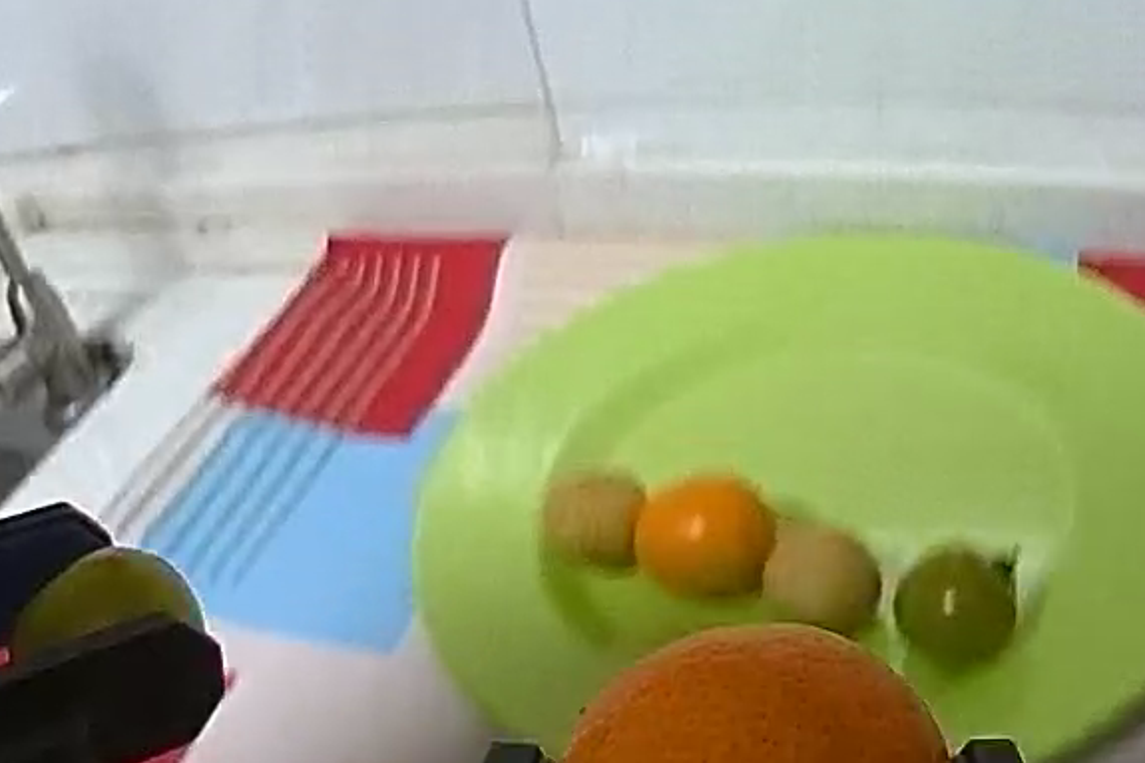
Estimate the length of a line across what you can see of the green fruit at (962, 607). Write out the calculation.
Actual span ≈ 2.7 cm
Edges: (895, 607), (1016, 607)
Span in pixels = 1016 - 895 = 121 px
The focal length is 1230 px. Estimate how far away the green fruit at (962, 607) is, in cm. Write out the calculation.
Distance from the camera = focal length * actual span / span in pixels = 1230 * 2.7 / 121 = 27.4 cm
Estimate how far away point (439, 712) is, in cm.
29.6
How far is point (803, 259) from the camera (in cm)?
39.4
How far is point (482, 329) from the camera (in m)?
0.425
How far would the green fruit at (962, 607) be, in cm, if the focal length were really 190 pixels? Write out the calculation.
Distance from the camera = focal length * actual span / span in pixels = 190 * 2.7 / 121 = 4.2 cm
